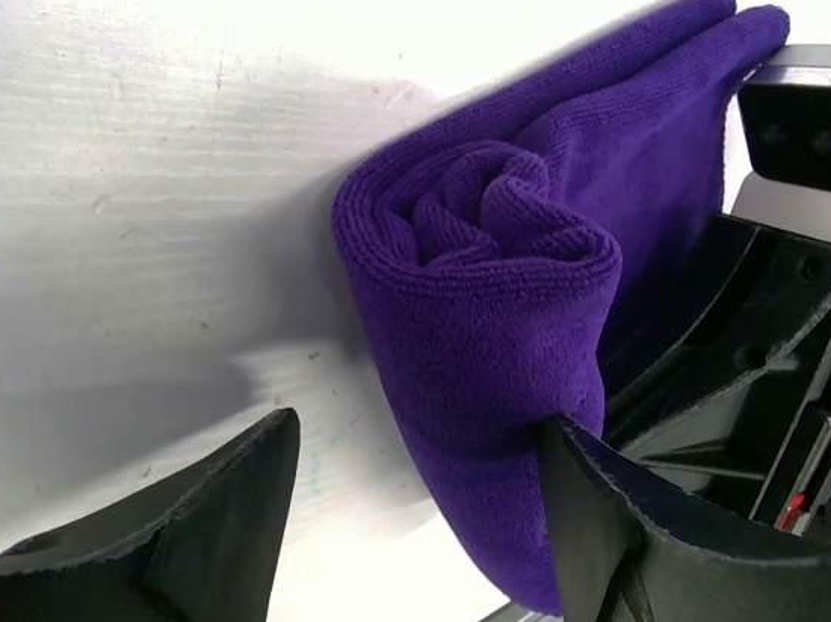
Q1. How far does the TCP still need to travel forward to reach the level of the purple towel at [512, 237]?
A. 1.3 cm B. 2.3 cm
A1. B

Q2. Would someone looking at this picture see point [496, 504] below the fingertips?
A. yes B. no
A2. A

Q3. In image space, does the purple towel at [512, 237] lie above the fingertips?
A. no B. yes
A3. B

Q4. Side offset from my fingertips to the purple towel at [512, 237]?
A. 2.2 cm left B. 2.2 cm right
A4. B

